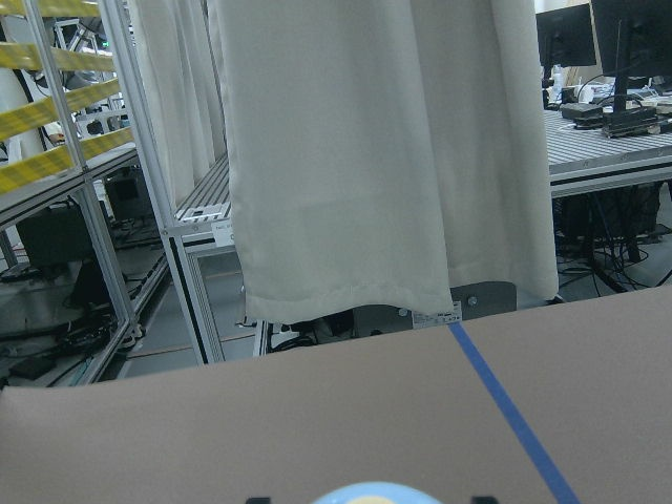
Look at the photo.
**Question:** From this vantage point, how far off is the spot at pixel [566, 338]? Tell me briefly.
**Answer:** The spot at pixel [566, 338] sits 14.8 in from the camera.

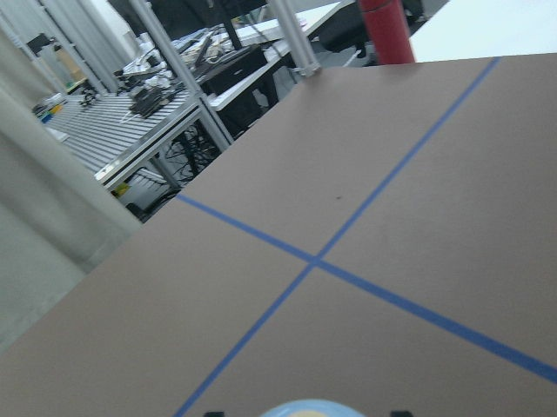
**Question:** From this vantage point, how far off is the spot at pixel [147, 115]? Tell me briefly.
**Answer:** The spot at pixel [147, 115] sits 53.1 in from the camera.

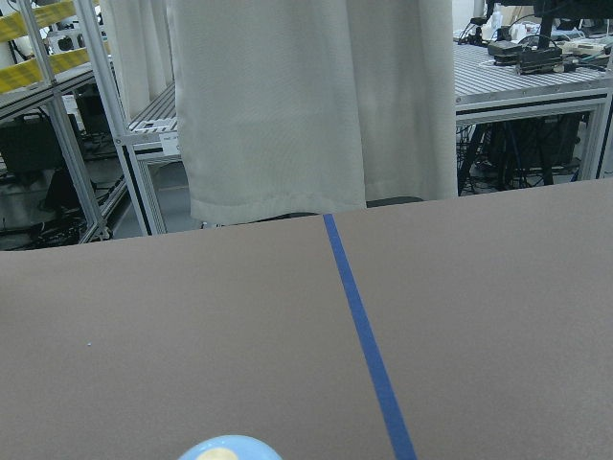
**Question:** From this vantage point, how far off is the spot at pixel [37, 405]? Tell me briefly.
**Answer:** The spot at pixel [37, 405] sits 10.9 in from the camera.

